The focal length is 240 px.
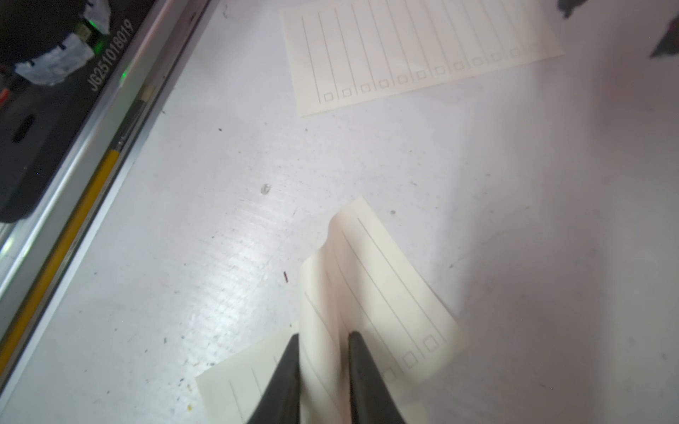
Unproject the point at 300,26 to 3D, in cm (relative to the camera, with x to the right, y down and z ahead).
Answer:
(-1.6, -10.3, 14.1)

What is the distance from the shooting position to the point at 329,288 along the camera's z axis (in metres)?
0.097

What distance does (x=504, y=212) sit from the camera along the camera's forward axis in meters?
0.109

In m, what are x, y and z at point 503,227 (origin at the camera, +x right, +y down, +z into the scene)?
(0.080, 0.007, 0.108)

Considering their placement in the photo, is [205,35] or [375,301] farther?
[205,35]

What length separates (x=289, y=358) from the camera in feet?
0.259

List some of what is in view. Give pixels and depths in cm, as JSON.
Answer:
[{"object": "receipt", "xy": [382, 294], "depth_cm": 10.4}]

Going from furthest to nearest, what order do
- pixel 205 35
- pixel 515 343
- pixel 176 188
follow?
pixel 205 35
pixel 176 188
pixel 515 343

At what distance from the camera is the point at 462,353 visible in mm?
97

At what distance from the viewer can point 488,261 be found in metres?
0.105

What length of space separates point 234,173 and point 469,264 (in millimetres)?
119

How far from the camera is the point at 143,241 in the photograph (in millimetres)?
116

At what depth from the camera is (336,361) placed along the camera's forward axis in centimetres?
8.1

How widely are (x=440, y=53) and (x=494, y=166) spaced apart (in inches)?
2.59

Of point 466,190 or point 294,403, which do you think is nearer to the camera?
point 294,403

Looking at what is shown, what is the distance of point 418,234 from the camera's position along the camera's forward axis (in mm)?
109

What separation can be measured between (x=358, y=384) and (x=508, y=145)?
0.399 ft

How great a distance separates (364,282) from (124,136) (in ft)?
0.491
